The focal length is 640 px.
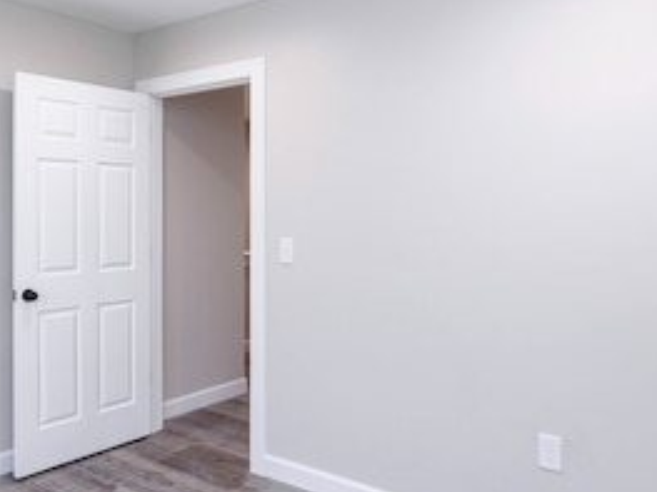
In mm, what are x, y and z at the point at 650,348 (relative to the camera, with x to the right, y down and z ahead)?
(1072, 340, 2290)

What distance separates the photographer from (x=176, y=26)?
141 inches

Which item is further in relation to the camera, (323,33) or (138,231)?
(138,231)

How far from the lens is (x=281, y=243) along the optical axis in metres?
3.20

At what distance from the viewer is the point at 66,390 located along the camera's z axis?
10.7 feet

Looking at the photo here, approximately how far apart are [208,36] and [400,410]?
2177 mm

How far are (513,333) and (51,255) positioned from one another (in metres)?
2.23

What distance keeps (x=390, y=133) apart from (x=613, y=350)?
1222mm

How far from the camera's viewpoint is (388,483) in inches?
114

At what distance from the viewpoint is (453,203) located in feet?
8.79

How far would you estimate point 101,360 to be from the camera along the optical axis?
136 inches

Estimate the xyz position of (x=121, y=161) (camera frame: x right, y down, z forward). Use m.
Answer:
(-1.18, -0.48, 3.49)

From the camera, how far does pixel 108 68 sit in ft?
11.9

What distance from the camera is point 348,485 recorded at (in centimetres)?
300

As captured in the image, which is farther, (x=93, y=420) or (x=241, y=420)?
(x=241, y=420)

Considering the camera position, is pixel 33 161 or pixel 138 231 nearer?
pixel 33 161

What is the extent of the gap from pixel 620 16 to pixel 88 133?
8.26 ft

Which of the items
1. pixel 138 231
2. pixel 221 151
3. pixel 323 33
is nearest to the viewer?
pixel 323 33

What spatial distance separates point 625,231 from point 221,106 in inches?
112

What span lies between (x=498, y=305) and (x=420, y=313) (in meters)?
0.34

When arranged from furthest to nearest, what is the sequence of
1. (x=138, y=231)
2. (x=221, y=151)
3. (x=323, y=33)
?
1. (x=221, y=151)
2. (x=138, y=231)
3. (x=323, y=33)

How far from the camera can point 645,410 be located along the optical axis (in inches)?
91.0

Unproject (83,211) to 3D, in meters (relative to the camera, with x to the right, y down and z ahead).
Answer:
(-1.32, -0.19, 3.31)
